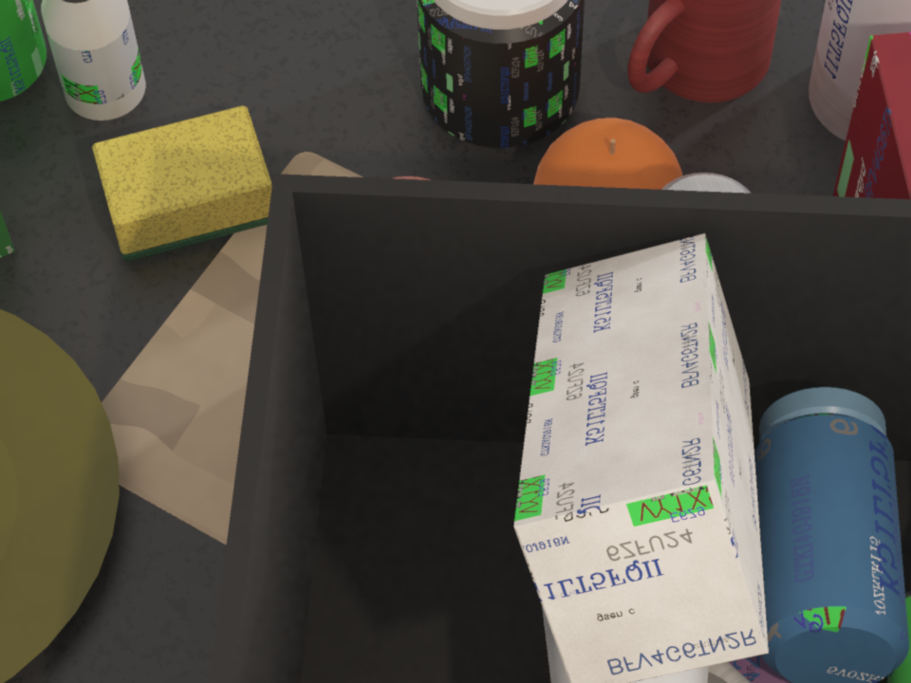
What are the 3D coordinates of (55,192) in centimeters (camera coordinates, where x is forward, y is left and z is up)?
(119.3, 22.1, 8.2)

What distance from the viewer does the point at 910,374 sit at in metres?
1.021

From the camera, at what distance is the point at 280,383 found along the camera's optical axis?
2.986 feet

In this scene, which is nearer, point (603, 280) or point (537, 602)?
point (603, 280)

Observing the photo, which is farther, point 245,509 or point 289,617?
point 289,617

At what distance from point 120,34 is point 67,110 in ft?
0.244

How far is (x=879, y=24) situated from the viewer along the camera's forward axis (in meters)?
1.112

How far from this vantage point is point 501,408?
3.524 feet

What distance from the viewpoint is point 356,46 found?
124.2cm

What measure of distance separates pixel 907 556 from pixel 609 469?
14.06 inches

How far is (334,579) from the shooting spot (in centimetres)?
106.7

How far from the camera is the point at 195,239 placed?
1169mm

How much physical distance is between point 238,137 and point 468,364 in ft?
0.697

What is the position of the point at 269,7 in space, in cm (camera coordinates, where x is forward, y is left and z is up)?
(125.8, 10.8, 19.4)

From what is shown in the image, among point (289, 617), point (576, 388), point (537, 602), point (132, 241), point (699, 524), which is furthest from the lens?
point (132, 241)

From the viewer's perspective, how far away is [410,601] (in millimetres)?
1060

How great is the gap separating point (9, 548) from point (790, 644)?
0.399m
